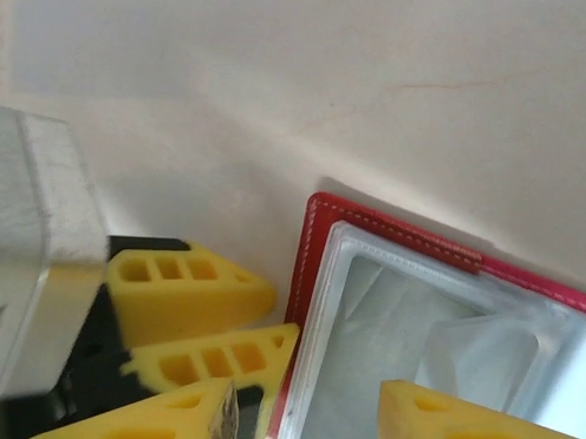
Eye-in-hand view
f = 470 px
### How far is pixel (333, 192) from where the picture was taken? Roughly is fine. Spell it out.
One hundred fifty-six millimetres.

### closest to cam between pixel (295, 378) and pixel (418, 253)?
Pixel (418, 253).

### Is pixel (488, 230) more remote from the camera than pixel (490, 423)?
Yes.

